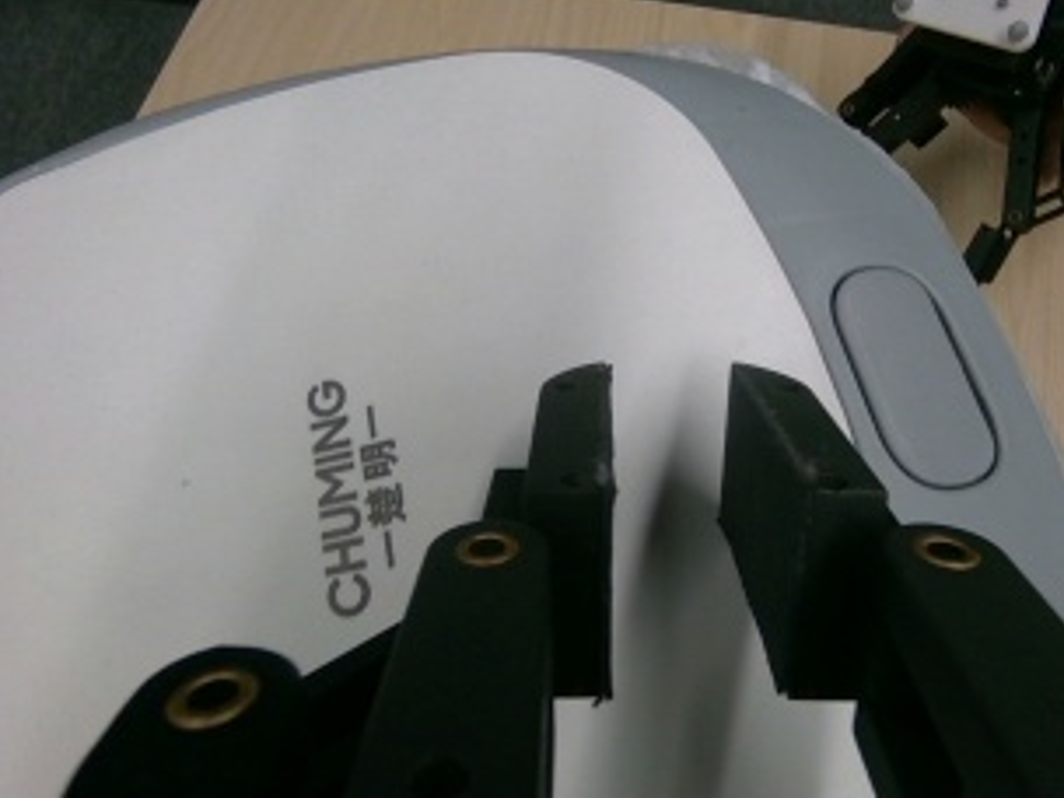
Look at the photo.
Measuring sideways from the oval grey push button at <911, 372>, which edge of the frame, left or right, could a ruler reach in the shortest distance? right
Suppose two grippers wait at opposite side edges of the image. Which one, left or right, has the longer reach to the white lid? right
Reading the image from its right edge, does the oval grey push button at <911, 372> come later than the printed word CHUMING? no
